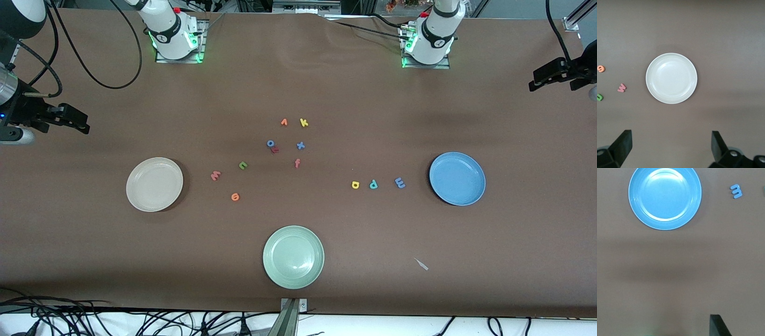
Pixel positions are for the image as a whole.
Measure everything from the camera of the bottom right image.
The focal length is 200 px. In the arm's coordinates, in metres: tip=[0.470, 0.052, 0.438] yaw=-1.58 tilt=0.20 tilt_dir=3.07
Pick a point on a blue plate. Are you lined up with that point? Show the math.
Blue plate: at (665, 192)
Spot straight below the gripper: (660, 221)
Error right in the picture ≈ 0.012 m
Error up in the picture ≈ 0.077 m
Picture right, in the arm's axes = (cos(yaw), sin(yaw)) = (cos(-1.58), sin(-1.58)) = (-0.009, -1.000)
Picture up, in the arm's axes = (-sin(yaw), cos(yaw)) = (1.000, -0.009)
Move = error right × picture right + error up × picture up = 0.012 × (-0.009, -1.000) + 0.077 × (1.000, -0.009) = (0.077, -0.013) m
Target = tip + move = (0.470, 0.052) + (0.077, -0.013) = (0.547, 0.039) m
Length of the move = √(0.077² + (-0.013)²) = 0.078 m
Lined up (within 0.02 m)? 0.078 ≥ 0.02, so no
